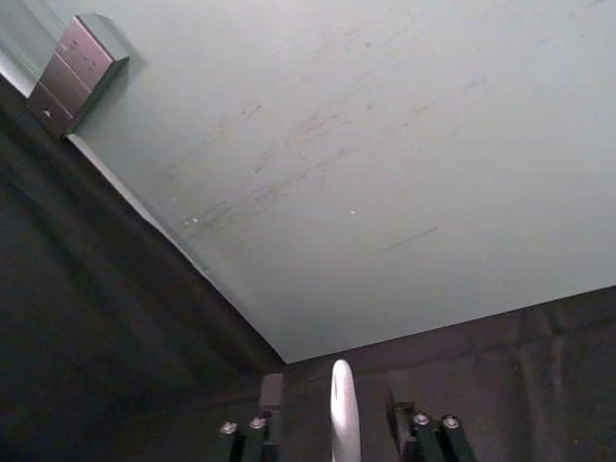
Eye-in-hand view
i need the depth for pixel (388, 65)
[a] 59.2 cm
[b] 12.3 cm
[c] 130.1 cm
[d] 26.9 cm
a

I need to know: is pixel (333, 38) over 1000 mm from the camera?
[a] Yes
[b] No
b

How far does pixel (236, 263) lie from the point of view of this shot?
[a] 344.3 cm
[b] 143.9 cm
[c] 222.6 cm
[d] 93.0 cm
d

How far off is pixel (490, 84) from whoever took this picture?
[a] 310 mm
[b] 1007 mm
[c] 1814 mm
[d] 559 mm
d

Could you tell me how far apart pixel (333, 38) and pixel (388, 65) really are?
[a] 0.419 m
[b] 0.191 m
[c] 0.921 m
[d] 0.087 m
d

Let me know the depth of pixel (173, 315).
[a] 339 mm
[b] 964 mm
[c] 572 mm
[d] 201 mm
b

